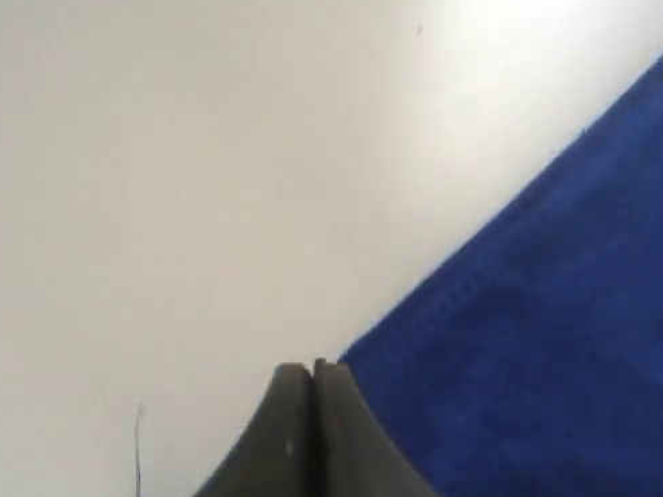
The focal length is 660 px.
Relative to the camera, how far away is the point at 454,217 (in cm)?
20.4

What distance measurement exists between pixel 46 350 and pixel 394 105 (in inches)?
5.23

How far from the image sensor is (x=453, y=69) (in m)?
0.230

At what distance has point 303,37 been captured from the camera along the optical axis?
0.239 meters

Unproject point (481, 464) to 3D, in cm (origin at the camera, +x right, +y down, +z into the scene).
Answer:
(3.7, 5.3, 16.6)

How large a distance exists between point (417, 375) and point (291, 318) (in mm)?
38

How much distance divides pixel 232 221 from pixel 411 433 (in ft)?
0.271

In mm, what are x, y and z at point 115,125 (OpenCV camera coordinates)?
(-74, -42, 222)

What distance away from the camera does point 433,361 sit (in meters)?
0.179

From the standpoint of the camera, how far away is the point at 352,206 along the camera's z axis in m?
0.206

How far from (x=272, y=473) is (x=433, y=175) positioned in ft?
0.475

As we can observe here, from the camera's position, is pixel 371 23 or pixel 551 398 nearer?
pixel 551 398

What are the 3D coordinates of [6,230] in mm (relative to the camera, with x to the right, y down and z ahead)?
(-101, -5, 204)

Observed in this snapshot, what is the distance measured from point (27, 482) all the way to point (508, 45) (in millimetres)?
202

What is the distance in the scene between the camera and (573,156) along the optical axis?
0.212 metres

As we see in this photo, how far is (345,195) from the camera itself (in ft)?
0.683

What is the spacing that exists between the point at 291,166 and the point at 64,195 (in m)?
0.074

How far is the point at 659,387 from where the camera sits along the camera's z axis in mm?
174

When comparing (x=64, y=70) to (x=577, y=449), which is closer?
(x=577, y=449)

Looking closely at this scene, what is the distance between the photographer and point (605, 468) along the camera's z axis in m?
0.165

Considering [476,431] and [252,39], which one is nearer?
[476,431]
